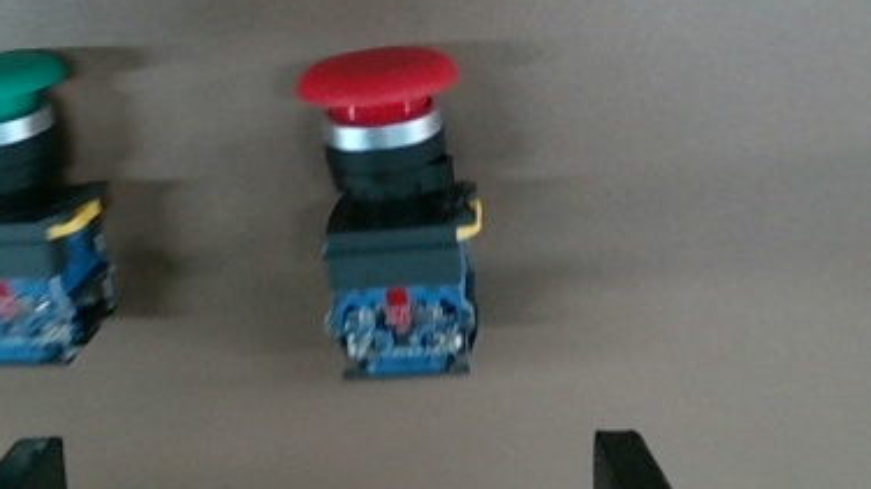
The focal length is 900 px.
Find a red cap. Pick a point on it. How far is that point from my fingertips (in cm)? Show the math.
Where the fingertips would meet: at (330, 450), depth: about 16.4 cm
Red cap: at (371, 86), depth: about 21.0 cm
Forward = object depth - fingertip depth = 21.0 - 16.4 = 4.6 cm
Right of the fingertips: about 0.7 cm
Down from the fingertips: about -6.8 cm
Straight-line distance = sqrt(forward^2 + right^2 + down^2) = sqrt(4.6^2 + 0.7^2 + (-6.8)^2) = 8.2 cm
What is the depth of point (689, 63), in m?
0.227
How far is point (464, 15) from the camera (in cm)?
23.1
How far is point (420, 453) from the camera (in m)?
0.263
